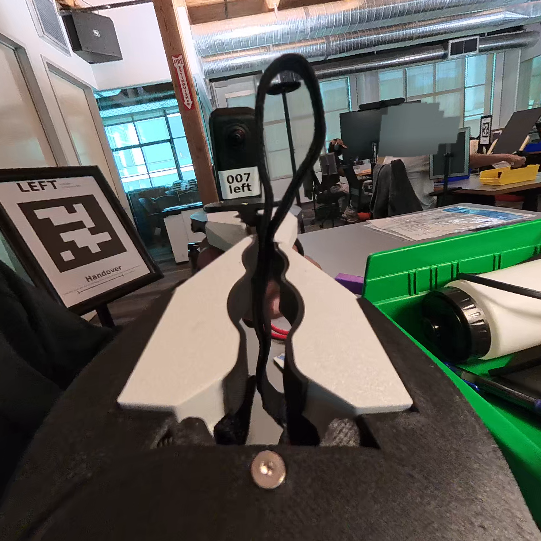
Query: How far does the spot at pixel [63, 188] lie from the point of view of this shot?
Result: 0.62 m.
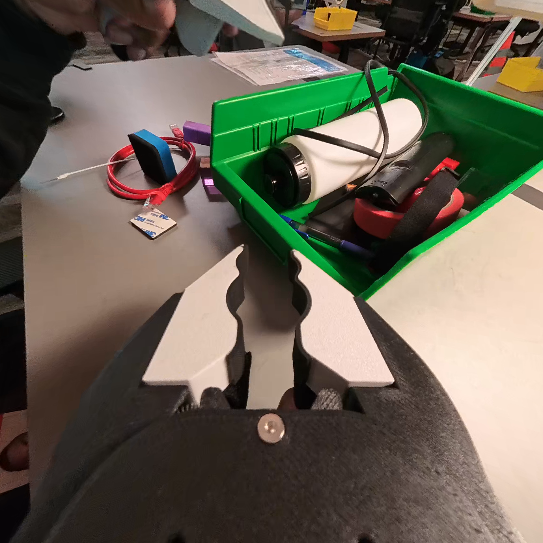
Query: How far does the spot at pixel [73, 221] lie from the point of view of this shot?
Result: 0.25 m.
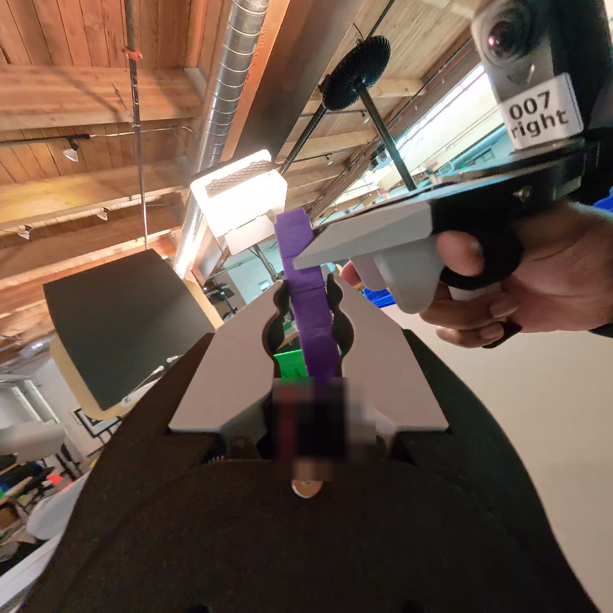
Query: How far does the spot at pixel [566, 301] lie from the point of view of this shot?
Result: 0.15 m.
